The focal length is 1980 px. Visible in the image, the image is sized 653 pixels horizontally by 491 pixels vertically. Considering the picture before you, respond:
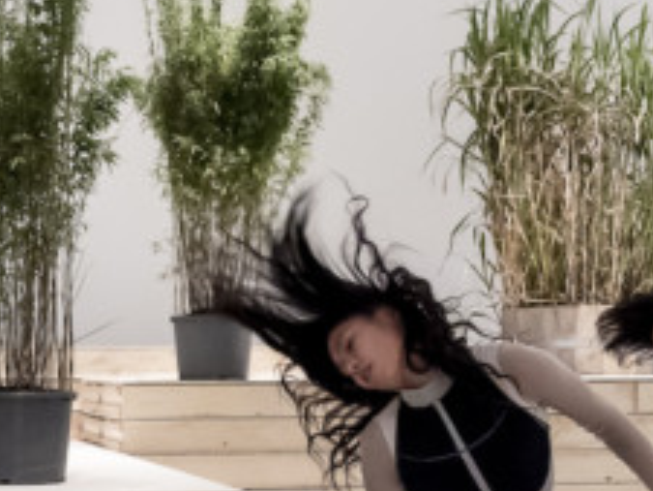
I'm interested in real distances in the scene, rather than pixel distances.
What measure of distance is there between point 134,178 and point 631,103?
7.50 ft

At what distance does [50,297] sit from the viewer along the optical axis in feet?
17.3

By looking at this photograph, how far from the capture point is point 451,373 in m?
2.97

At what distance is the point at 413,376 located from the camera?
2957 millimetres

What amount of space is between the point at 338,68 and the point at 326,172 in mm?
528

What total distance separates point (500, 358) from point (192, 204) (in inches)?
179

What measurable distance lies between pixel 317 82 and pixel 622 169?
1.31 meters

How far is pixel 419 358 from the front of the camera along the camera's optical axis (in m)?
2.94

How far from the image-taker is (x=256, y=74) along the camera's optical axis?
292 inches

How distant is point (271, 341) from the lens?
9.86 feet

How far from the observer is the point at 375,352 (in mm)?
2899

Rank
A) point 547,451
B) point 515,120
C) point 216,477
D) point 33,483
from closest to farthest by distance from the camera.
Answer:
point 547,451, point 33,483, point 216,477, point 515,120

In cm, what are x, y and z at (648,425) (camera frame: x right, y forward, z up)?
(120, 733, -67)

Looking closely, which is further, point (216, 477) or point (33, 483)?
point (216, 477)

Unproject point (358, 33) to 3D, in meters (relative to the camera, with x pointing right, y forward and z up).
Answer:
(0.15, 9.23, 0.98)

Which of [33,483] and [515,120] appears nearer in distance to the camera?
[33,483]

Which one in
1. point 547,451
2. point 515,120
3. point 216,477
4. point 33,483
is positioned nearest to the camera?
point 547,451

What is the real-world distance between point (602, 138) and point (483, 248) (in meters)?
0.82

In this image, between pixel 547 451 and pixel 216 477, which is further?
pixel 216 477

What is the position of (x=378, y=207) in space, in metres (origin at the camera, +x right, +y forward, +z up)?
(0.24, 9.19, 0.17)

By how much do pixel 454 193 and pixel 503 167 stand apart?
1046 millimetres

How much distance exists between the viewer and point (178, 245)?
25.1 ft

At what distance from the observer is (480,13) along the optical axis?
9.23 m
